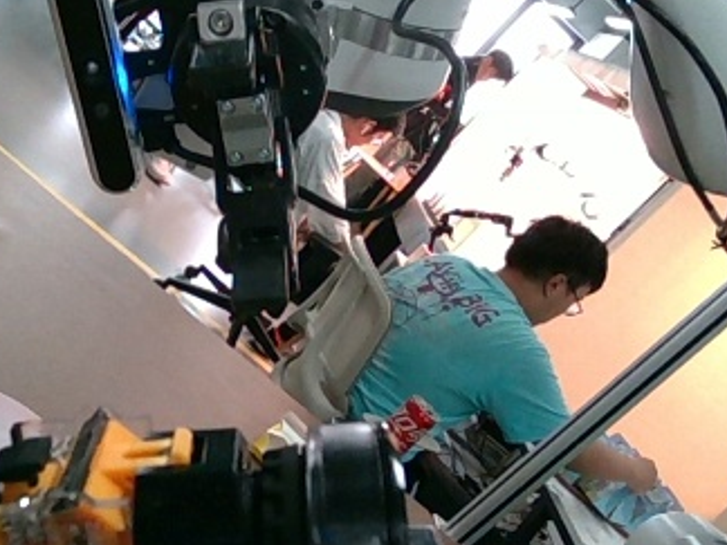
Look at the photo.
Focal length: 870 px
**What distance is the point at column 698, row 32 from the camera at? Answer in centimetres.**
49.7 cm

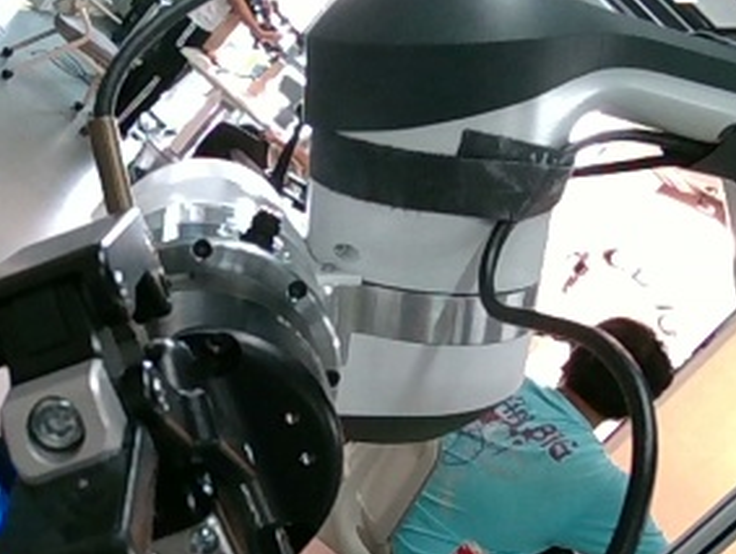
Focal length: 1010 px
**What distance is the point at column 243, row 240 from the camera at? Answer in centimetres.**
31.4 cm

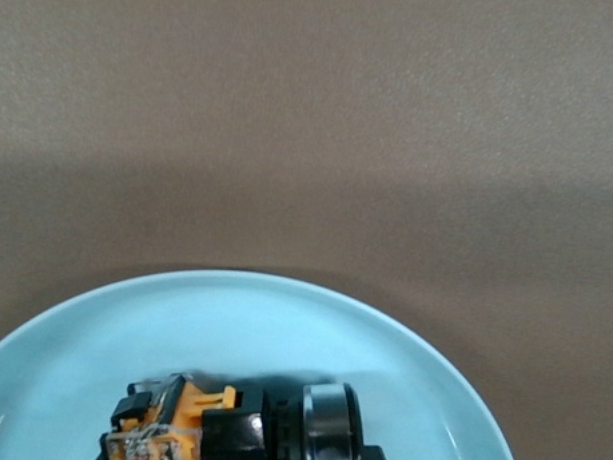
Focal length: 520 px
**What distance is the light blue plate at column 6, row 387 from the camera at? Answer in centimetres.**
14.7 cm

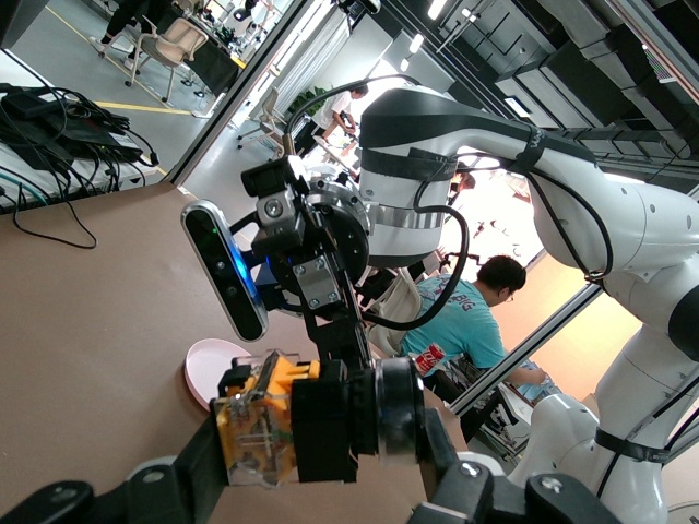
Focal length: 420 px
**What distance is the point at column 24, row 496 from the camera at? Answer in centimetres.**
43.3 cm

